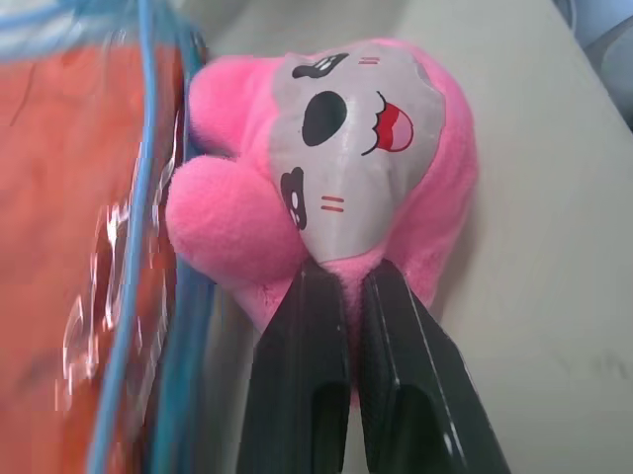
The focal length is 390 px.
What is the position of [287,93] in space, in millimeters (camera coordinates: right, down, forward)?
(-8, -42, 111)

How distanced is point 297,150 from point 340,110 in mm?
15

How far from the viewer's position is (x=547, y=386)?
0.111 meters

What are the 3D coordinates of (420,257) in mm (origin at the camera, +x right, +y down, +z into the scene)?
(28, 5, 103)

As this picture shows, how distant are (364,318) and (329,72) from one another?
2.73 inches

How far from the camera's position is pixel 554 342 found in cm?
11.6

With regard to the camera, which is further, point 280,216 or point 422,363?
point 280,216

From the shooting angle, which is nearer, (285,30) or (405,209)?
(405,209)

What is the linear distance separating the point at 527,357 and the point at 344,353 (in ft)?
0.265

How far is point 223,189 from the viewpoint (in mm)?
90

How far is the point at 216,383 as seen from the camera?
123 millimetres

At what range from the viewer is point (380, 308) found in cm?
7.0

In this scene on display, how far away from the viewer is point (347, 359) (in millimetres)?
62

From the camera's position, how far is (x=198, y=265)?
0.092 metres

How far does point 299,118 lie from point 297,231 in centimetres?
3.0

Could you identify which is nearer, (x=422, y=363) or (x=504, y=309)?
(x=422, y=363)

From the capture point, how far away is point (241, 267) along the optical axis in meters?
0.092

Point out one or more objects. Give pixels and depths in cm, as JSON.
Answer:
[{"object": "pink plush", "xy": [347, 158], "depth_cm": 8.8}]
